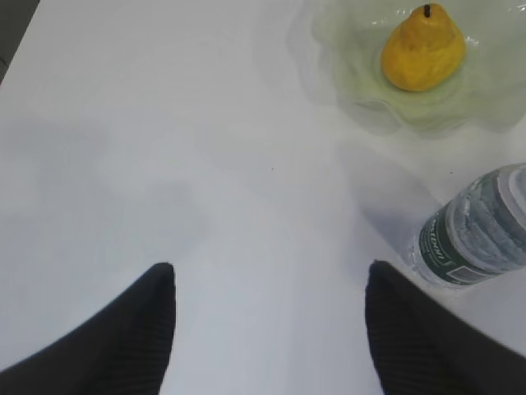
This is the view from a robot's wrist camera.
the bottle left or right of hand ... right
the bottle depth value ... 25.1 cm
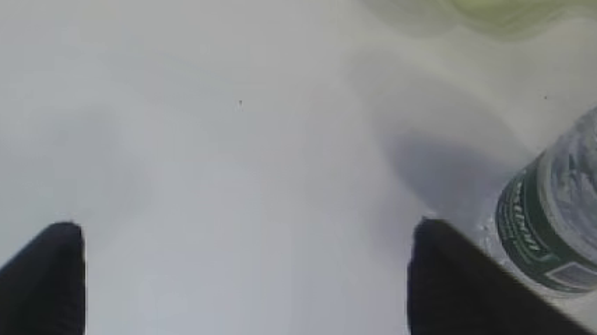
the bottle left or right of hand ... right
the bottle depth value ... 24.1 cm
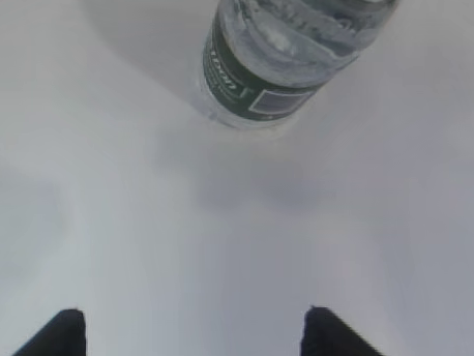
the bottle left or right of hand ... right
the bottle depth value ... 16.7 cm
